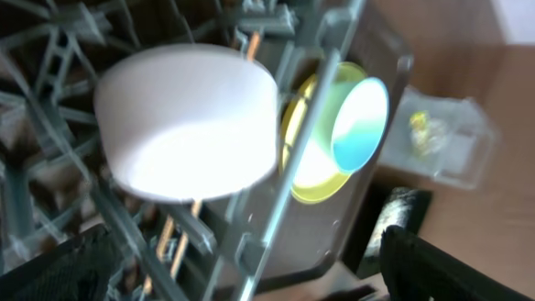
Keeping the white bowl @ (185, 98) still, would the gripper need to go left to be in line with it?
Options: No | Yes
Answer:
Yes
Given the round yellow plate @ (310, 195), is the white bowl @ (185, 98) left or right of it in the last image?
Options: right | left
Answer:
left
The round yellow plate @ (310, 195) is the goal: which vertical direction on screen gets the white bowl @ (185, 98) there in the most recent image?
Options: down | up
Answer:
down
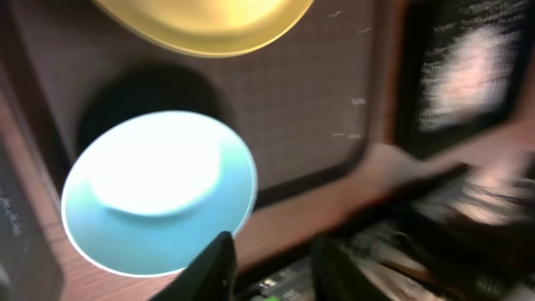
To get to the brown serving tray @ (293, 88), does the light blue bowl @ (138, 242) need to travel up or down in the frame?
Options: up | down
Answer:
up
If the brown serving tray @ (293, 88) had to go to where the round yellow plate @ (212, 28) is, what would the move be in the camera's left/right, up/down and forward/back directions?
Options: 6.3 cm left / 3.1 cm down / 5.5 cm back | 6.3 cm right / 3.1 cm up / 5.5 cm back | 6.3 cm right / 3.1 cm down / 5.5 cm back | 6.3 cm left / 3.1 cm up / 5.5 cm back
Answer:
6.3 cm left / 3.1 cm up / 5.5 cm back
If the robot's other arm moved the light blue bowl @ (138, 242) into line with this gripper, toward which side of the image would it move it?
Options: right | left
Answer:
right
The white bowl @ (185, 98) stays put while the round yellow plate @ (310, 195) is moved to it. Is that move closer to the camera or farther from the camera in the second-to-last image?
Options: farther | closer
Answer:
closer
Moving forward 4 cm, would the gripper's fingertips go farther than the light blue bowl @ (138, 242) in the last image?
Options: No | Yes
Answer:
No
